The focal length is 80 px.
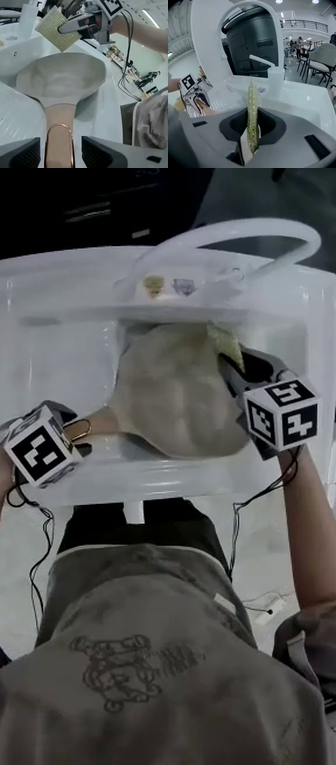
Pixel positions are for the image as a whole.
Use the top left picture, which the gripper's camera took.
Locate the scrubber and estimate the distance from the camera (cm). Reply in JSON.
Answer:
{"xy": [55, 28], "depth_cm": 20.8}

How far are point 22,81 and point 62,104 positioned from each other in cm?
20.1

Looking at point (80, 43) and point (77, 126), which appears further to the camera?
point (80, 43)

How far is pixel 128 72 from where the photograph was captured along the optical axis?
11.780ft

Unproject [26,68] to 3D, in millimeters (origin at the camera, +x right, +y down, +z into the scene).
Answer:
(-225, -73, 267)

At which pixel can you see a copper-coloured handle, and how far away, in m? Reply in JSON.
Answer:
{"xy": [59, 148], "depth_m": 0.067}

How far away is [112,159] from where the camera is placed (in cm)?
5.2

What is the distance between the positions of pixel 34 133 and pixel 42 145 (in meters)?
0.024

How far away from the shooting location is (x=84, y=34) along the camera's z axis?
26.0 centimetres

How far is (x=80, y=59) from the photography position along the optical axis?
1.134 feet

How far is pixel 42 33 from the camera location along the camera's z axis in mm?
207

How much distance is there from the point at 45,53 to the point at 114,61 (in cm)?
455.2

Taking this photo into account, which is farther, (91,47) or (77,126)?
(91,47)

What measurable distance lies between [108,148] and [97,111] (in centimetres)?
11.5

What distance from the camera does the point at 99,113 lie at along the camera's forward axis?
0.179 meters

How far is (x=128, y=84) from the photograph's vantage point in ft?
11.069

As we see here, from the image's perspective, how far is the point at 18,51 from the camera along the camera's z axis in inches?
7.90

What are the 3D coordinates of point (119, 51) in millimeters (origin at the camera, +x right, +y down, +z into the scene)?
(1884, -1732, 4204)

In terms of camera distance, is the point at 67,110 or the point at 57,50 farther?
the point at 57,50
